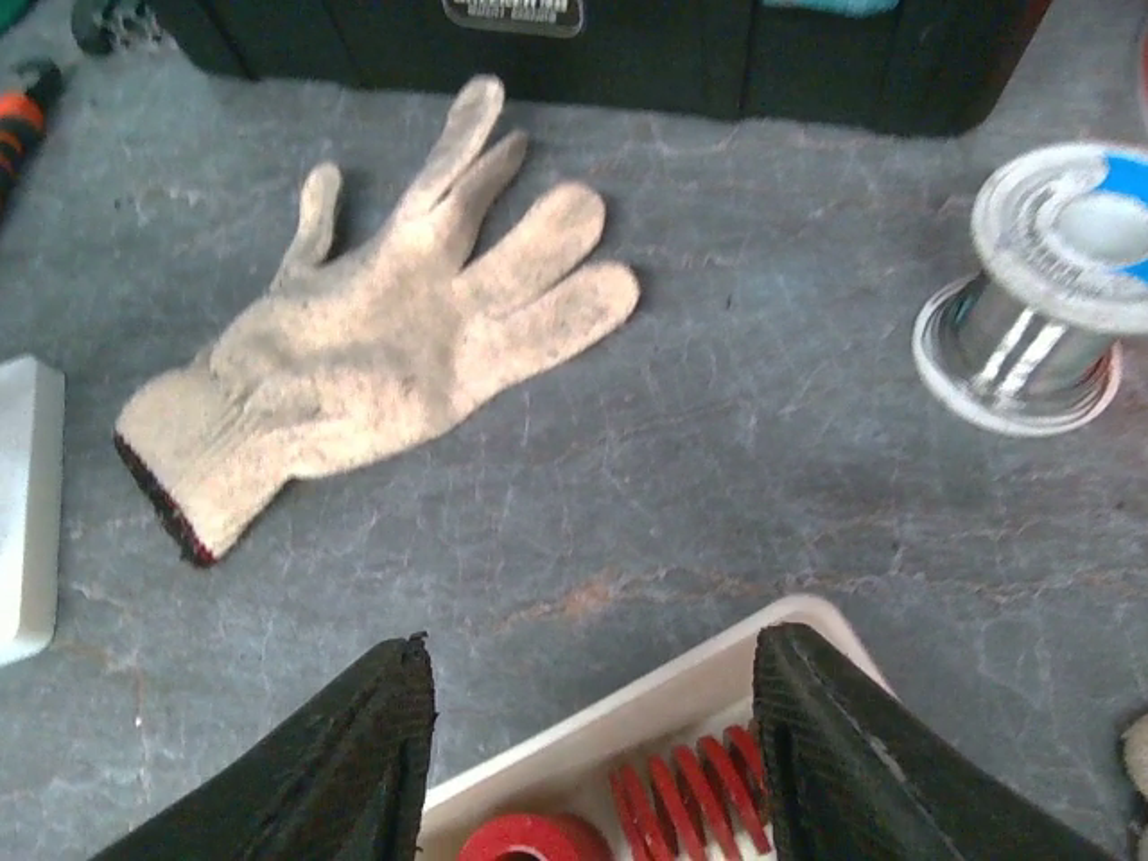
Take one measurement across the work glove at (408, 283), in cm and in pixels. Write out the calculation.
Physical span ≈ 19.5 cm
Endpoints: (120, 454), (577, 183)
Span in pixels = sqrt((577 - 120)^2 + (454 - 183)^2) = 531 px
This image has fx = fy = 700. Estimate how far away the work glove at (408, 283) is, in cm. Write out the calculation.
Depth = focal length * physical span / span in pixels = 700 * 19.5 / 531 = 25.7 cm
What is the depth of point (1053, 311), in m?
0.177
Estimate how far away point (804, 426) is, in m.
0.235
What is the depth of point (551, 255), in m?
0.269
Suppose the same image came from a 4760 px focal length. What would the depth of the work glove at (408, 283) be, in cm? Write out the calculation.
Depth = focal length * physical span / span in pixels = 4760 * 19.5 / 531 = 174.8 cm
